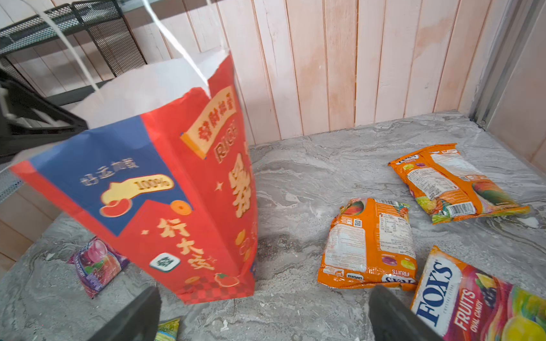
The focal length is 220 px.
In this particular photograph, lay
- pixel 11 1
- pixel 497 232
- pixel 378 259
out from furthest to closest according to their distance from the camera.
pixel 11 1 → pixel 497 232 → pixel 378 259

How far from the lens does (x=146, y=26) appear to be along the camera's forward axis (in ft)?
1.568

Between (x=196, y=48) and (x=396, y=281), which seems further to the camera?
(x=196, y=48)

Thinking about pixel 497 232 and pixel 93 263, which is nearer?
pixel 497 232

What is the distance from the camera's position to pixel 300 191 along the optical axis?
0.467m

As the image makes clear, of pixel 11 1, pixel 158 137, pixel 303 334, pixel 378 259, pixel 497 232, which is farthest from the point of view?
pixel 11 1

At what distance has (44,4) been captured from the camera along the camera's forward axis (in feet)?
1.481

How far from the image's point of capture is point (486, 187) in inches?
14.16

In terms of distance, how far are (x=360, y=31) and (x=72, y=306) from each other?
76.4cm

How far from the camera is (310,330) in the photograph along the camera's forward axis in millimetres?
285

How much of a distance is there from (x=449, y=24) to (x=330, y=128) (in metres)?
0.300

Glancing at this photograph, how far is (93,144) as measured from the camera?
0.143 meters

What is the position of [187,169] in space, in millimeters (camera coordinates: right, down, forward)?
(-68, -1, 167)

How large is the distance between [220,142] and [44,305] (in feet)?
1.682

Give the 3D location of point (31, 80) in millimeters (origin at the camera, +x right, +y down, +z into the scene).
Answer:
(-645, -226, 548)

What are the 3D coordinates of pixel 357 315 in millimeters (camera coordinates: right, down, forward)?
(112, 181, 288)

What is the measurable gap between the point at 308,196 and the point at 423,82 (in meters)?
0.380

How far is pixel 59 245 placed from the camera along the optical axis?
19.93 inches

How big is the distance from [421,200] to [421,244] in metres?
0.073

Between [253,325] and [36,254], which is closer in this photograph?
[253,325]

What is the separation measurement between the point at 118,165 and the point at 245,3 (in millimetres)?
440

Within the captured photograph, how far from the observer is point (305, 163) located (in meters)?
0.530

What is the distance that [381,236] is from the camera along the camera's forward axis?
1.093 ft
